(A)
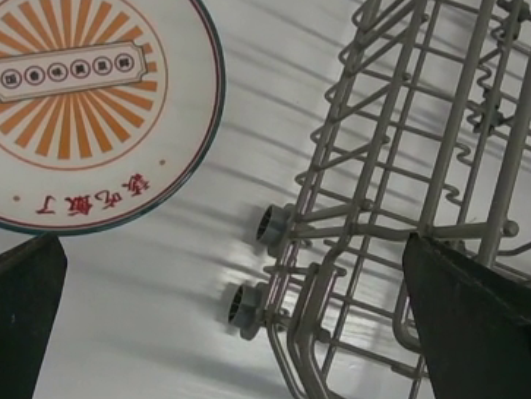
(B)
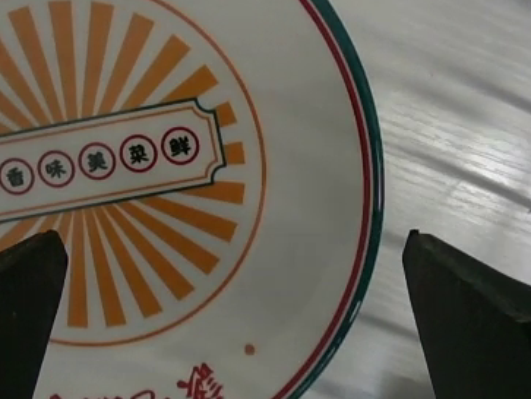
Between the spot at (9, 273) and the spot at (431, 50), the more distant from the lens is the spot at (431, 50).
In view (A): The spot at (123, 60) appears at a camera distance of 36.9cm.
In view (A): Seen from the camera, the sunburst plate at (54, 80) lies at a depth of 35.8cm.
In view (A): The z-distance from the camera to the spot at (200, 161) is 36.3cm.
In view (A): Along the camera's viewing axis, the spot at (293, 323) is 24.0cm out.
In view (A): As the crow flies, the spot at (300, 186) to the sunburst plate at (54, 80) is 17.5cm.
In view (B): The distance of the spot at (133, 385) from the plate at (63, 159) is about 8.2cm.
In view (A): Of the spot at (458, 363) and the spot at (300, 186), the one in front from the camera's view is the spot at (458, 363).
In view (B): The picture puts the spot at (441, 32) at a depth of 18.5cm.
